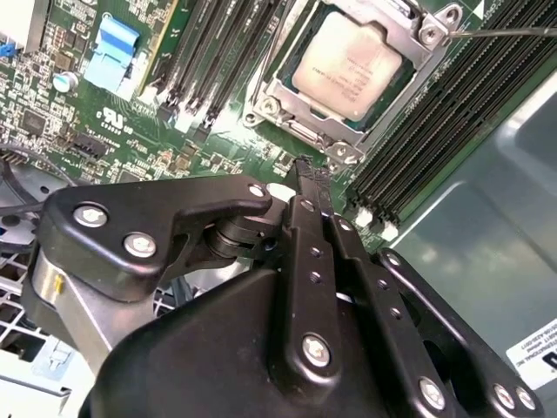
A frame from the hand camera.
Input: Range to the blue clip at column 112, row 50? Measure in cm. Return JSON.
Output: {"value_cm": 16.8}
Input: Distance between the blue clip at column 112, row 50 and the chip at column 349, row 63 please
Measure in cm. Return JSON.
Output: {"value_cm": 11.6}
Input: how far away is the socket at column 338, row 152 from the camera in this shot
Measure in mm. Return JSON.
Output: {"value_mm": 193}
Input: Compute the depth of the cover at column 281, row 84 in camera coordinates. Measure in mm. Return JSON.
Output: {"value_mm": 173}
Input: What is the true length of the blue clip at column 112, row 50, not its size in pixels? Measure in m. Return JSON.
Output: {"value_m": 0.032}
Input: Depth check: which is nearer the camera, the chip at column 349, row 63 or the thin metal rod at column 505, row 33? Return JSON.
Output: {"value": "thin metal rod"}
